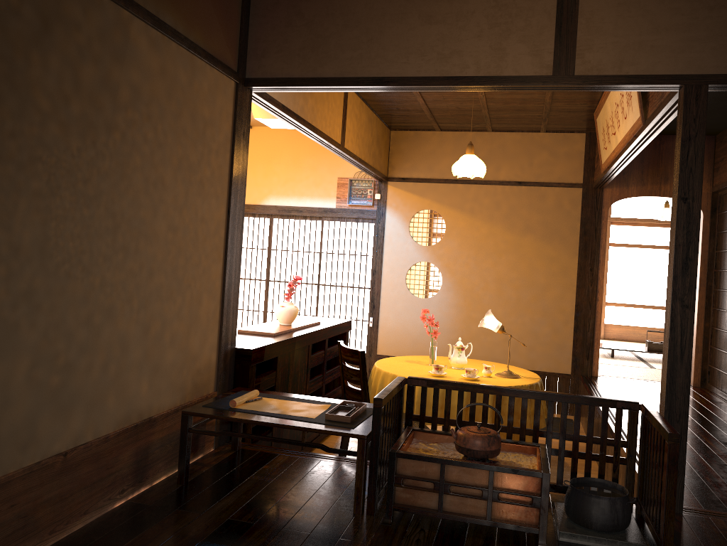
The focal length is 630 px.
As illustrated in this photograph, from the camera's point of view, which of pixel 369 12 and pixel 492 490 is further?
pixel 369 12

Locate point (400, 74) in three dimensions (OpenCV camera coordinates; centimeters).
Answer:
(19, -95, 331)

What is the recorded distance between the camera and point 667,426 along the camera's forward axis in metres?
2.49

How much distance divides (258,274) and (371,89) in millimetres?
6851

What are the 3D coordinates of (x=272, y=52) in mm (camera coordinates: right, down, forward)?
(-501, -1120, 3485)

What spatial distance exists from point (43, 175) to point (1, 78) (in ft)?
1.10

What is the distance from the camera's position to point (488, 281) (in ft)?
22.9

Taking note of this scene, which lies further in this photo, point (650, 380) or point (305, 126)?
point (650, 380)

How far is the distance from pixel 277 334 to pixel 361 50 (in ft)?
6.41

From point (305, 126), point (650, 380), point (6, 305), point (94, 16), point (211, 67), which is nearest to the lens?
point (6, 305)

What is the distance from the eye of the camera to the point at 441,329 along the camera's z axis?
710 cm

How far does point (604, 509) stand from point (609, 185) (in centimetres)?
481

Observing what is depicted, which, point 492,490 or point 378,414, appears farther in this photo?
point 378,414

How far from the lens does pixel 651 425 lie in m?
2.77

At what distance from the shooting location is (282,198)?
24.9 ft

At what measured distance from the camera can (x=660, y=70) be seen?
3001 mm

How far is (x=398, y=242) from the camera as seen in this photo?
23.8 feet

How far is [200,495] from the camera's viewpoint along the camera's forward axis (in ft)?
9.08

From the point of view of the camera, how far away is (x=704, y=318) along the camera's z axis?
6.44 m

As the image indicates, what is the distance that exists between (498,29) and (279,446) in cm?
287

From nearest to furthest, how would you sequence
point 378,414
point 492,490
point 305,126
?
point 492,490
point 378,414
point 305,126

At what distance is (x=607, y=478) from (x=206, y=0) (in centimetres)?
407

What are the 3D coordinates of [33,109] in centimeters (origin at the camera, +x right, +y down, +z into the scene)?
(-108, -47, 205)
